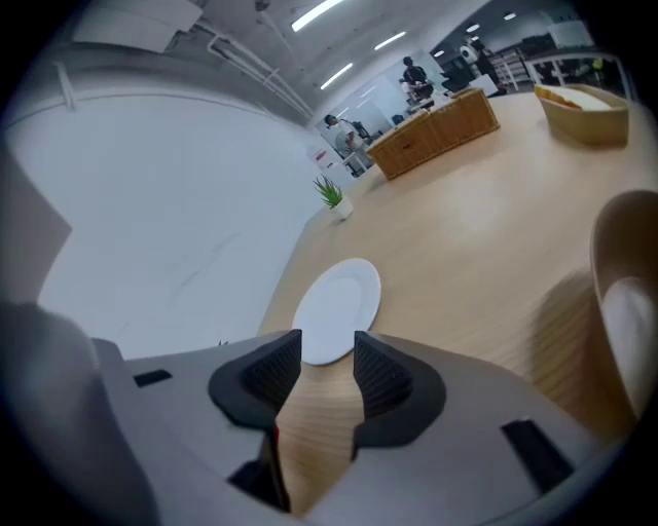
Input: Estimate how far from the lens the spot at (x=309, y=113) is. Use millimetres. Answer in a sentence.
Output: I'd estimate 3608 millimeters.
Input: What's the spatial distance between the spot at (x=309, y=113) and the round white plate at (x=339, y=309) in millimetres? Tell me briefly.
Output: ~5531 millimeters
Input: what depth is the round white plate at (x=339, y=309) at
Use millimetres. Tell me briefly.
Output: Around 199 millimeters.
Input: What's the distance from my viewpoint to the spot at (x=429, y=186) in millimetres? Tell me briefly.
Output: 229 millimeters from the camera.
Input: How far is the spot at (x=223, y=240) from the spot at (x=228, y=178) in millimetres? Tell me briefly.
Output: Around 390 millimeters, point to point.
